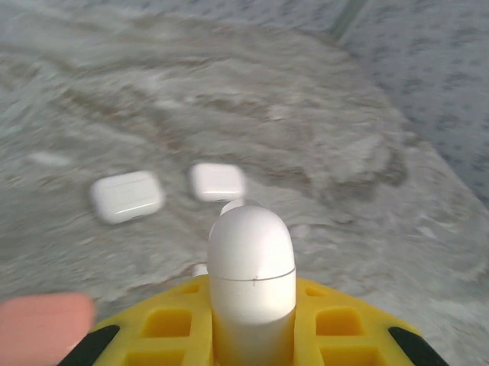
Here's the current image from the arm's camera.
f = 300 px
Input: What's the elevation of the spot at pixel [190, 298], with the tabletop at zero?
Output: about 19.1 cm
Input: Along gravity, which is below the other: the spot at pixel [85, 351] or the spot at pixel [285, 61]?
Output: the spot at pixel [285, 61]
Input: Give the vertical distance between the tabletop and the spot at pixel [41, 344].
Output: about 1.9 cm
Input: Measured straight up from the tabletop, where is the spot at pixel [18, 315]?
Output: about 2.0 cm
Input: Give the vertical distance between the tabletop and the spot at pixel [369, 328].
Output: about 21.5 cm
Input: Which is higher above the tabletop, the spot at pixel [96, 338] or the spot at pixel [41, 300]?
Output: the spot at pixel [96, 338]
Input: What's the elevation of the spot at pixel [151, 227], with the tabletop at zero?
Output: about 0.0 cm
